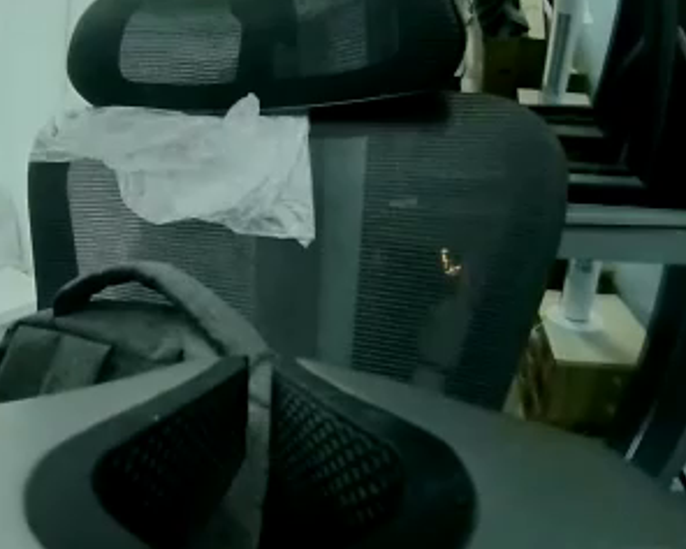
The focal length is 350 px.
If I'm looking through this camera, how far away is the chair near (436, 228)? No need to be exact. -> approximately 0.29 metres
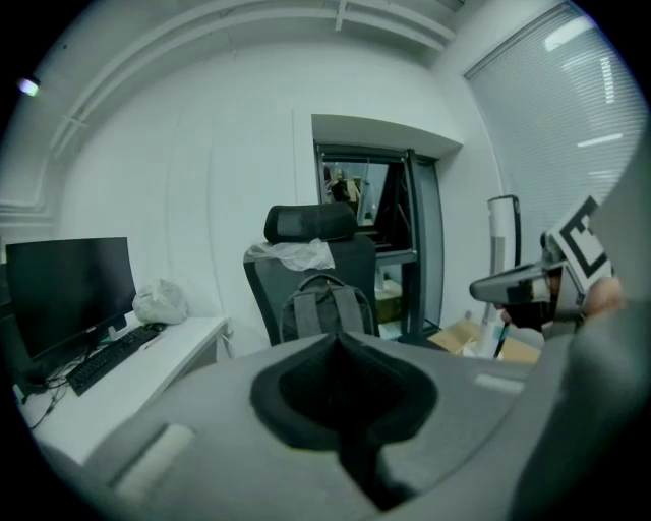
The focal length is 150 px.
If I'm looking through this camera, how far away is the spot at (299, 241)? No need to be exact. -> approximately 0.62 metres
